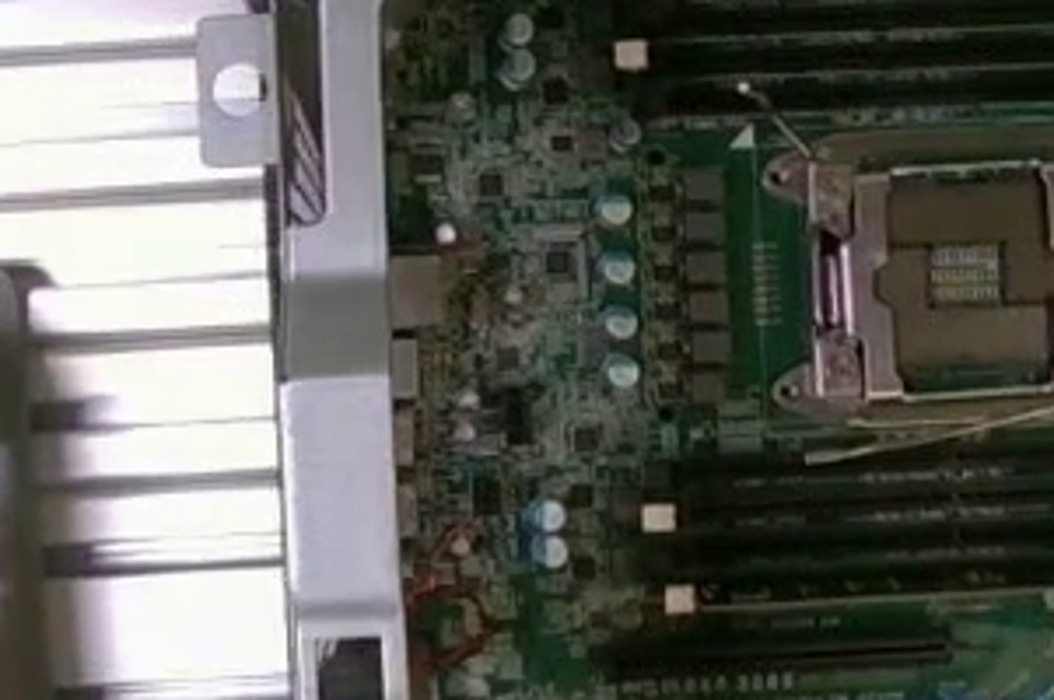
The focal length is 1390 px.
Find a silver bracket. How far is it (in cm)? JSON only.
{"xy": [239, 117], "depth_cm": 22.3}
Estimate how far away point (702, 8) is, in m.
0.354
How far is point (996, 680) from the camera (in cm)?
36.1
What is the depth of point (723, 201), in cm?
35.6
